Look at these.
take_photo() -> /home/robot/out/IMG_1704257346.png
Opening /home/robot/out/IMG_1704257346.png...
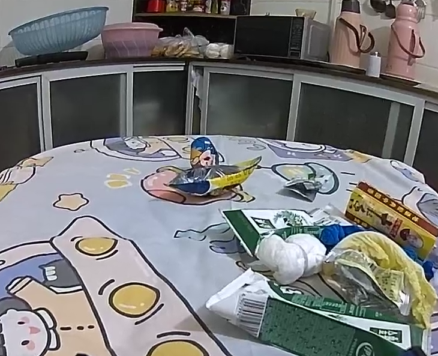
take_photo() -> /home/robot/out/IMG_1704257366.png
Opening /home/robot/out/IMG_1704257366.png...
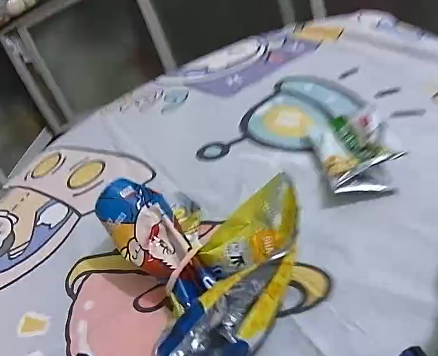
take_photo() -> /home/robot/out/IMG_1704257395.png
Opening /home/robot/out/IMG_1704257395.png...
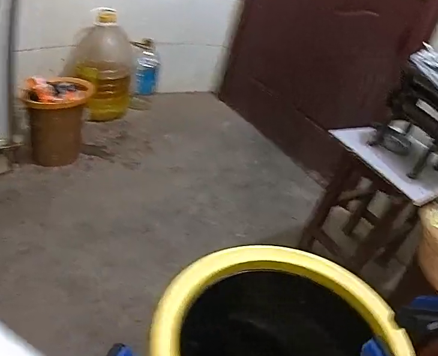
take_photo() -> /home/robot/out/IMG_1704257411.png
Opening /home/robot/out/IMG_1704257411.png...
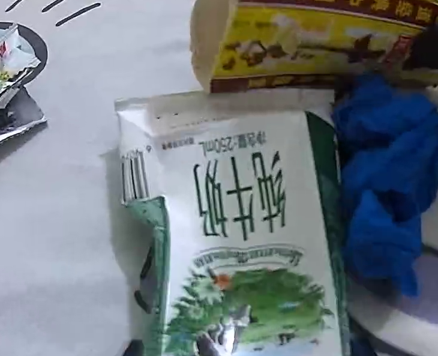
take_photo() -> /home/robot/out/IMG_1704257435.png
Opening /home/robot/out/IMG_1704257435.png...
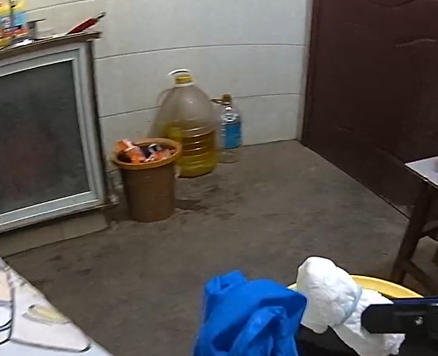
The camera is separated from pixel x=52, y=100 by 1.13 m.
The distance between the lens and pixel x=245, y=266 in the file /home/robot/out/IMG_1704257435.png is 1.20 m.
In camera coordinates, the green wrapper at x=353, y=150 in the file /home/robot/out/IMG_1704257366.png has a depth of 0.28 m.
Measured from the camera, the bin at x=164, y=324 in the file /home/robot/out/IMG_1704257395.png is 0.31 m away.
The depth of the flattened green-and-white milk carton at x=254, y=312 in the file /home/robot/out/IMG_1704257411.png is 0.09 m.
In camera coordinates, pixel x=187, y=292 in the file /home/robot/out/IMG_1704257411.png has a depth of 0.10 m.
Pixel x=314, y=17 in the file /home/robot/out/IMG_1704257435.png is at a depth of 1.89 m.
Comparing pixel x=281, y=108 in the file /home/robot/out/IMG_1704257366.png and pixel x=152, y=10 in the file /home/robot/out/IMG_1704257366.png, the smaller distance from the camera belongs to pixel x=281, y=108 in the file /home/robot/out/IMG_1704257366.png.
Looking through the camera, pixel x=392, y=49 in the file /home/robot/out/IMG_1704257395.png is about 1.22 m away.
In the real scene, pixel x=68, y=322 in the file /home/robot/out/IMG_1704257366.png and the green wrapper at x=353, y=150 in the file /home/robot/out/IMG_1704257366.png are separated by 0.26 m, point to point.
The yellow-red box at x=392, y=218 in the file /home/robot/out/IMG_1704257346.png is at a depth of 0.41 m.
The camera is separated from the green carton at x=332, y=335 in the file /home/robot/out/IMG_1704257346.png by 0.23 m.
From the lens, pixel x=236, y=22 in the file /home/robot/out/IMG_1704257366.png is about 1.22 m away.
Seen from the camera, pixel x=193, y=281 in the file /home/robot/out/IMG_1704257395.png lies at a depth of 0.36 m.
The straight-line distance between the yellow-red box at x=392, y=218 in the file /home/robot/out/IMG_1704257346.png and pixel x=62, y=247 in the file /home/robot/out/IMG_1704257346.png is 0.38 m.
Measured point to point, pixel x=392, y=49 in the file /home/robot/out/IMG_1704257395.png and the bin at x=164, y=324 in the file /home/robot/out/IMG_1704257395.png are 1.31 m apart.
